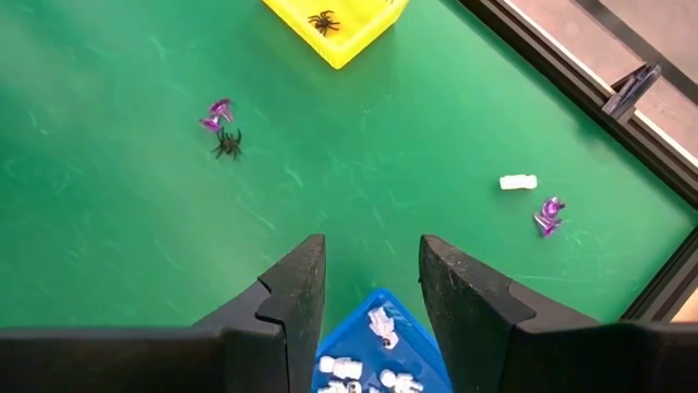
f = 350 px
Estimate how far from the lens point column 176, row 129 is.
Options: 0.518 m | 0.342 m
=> 0.342 m
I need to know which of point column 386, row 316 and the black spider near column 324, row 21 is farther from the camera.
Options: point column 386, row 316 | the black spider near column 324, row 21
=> the black spider near column 324, row 21
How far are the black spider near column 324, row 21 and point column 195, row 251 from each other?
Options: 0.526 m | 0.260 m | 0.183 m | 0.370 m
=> 0.260 m
